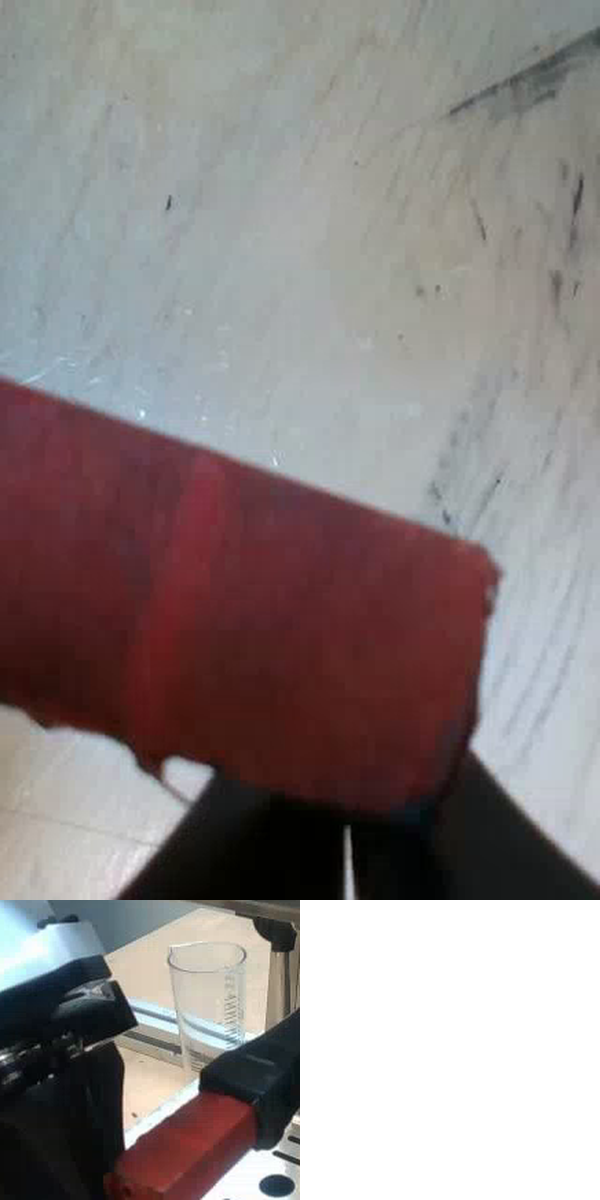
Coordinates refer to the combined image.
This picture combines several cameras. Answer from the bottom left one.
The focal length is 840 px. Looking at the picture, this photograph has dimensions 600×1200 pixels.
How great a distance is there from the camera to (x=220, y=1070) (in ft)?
0.855

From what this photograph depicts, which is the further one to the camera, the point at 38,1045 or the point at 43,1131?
the point at 38,1045

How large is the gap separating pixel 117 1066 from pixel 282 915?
0.088 m

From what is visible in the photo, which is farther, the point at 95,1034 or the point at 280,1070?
the point at 95,1034

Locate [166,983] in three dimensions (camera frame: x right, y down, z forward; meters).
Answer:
(0.015, -0.061, 0.773)

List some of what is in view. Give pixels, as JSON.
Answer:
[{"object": "measuring glass", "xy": [206, 1002]}]

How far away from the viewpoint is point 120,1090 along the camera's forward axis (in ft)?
0.818

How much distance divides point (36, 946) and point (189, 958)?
348 mm

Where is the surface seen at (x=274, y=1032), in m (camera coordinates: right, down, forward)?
(0.041, -0.006, 0.276)

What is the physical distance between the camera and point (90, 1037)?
0.286 meters

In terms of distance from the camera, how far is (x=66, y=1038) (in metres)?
0.263

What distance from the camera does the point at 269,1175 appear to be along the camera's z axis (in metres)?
0.433

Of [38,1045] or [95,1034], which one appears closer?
[38,1045]

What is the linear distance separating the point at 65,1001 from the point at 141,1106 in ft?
1.220

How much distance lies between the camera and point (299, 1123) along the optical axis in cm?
47.0

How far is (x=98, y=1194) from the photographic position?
23.3 centimetres

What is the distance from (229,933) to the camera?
0.868m

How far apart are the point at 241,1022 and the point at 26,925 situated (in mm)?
346
